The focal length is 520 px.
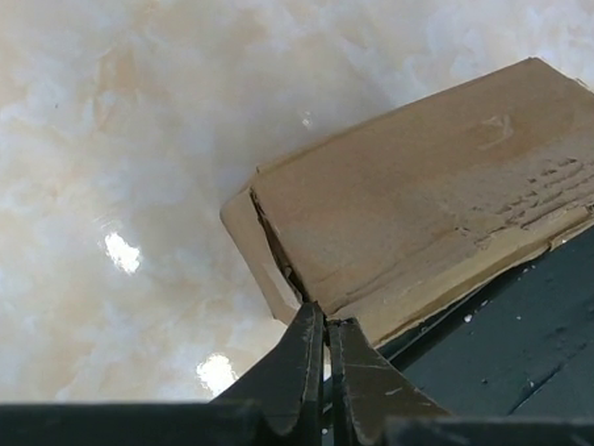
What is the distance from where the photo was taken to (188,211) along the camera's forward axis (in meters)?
0.245

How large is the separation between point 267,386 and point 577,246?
0.904ft

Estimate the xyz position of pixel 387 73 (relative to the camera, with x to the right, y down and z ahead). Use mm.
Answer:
(48, -79, 272)

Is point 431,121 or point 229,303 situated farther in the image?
point 229,303

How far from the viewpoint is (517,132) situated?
16.8cm

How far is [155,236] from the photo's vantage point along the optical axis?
241mm

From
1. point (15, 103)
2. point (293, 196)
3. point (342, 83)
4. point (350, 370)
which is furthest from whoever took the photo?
point (342, 83)

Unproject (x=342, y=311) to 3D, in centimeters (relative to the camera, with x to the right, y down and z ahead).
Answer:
(1.2, 2.3, 13.0)

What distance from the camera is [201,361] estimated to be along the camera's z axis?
0.802 ft

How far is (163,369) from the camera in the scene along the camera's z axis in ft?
0.788

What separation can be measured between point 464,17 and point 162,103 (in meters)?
0.171

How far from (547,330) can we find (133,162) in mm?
244

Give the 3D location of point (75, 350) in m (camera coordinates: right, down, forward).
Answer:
(-0.099, 0.057, 0.231)

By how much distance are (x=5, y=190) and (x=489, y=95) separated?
20.1cm

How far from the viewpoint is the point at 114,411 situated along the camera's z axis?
0.034 meters

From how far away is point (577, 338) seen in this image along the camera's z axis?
0.294m

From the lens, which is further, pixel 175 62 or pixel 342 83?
pixel 342 83

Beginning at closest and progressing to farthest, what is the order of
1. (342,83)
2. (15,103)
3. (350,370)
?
(350,370) → (15,103) → (342,83)

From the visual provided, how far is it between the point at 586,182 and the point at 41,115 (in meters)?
0.216

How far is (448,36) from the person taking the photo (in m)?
0.282

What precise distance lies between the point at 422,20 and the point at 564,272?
0.548 ft

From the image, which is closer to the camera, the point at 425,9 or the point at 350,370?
the point at 350,370

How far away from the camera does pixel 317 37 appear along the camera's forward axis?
0.263 metres
